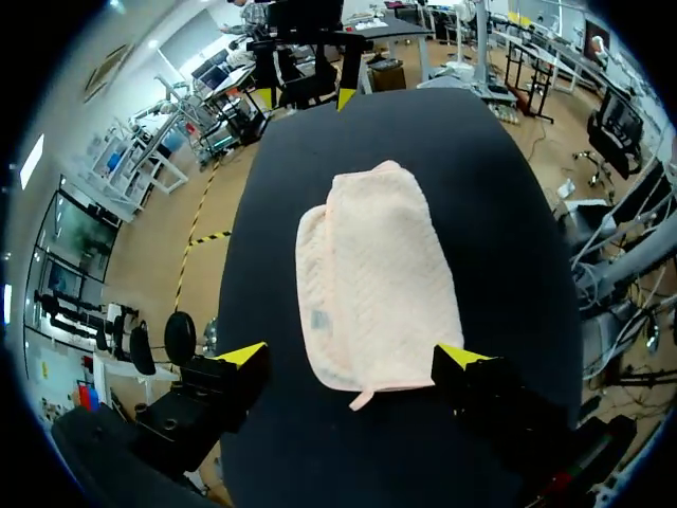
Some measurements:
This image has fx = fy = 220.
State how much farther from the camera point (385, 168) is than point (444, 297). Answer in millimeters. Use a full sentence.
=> Along the optical axis, point (385, 168) is offset behind point (444, 297) by 86 millimeters.
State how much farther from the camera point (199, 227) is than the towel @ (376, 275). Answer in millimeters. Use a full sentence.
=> Along the optical axis, point (199, 227) is offset behind the towel @ (376, 275) by 1317 millimeters.
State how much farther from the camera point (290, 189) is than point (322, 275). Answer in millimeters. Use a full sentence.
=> Along the optical axis, point (290, 189) is offset behind point (322, 275) by 96 millimeters.
